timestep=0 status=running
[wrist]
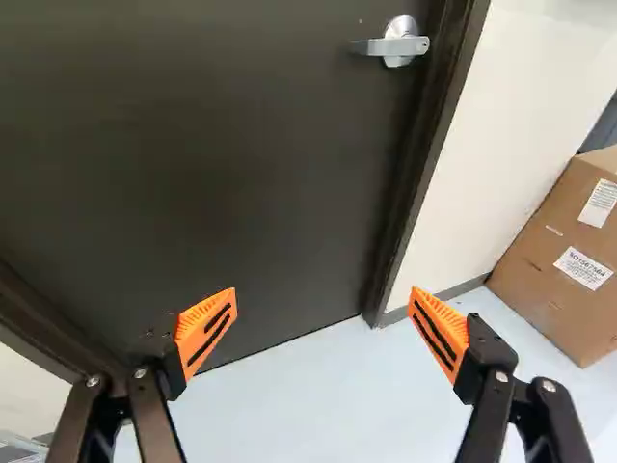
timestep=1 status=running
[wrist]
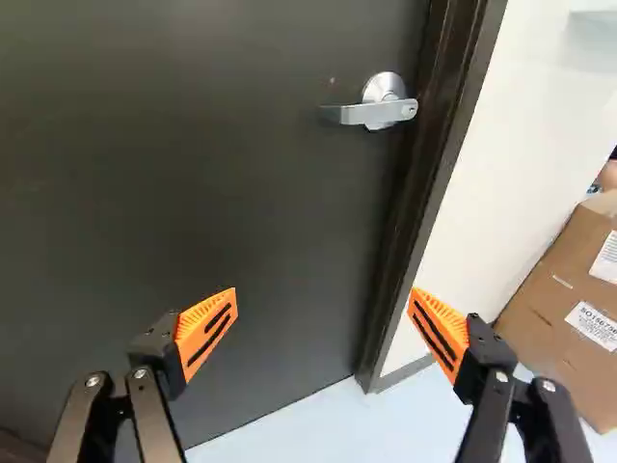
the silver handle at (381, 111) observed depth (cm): 31.8
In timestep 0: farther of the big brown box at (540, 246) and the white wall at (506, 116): big brown box
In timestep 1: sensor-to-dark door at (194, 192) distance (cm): 34.9
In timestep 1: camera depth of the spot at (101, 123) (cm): 27.0
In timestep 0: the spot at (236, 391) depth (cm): 86.7
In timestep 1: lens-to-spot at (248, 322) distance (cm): 54.2
